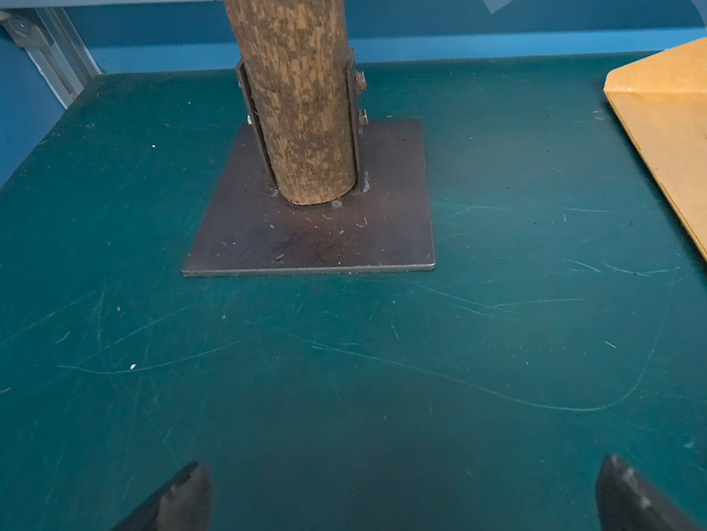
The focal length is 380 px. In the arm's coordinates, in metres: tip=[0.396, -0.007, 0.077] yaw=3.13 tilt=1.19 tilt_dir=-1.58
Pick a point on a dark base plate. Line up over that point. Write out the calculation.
Dark base plate: at (369, 233)
Going straight down, the gripper lands at: (403, 519)
Offset right in the picture ≈ -0.020 m
Offset up in the picture ≈ 0.136 m
Picture right, in the arm's axes = (cos(yaw), sin(yaw)) = (cos(3.13), sin(3.13)) = (-1.000, 0.012)
Picture up, in the arm's axes = (-sin(yaw), cos(yaw)) = (-0.012, -1.000)
Move = offset right × picture right + offset up × picture up = -0.020 × (-1.000, 0.012) + 0.136 × (-0.012, -1.000) = (0.018, -0.136) m
Goal = tip + move = (0.396, -0.007) + (0.018, -0.136) = (0.414, -0.143) m
Length of the move = √(0.018² + (-0.136)²) = 0.137 m
Lined up before moving (within 0.02 m)? 0.137 ≥ 0.02, so no
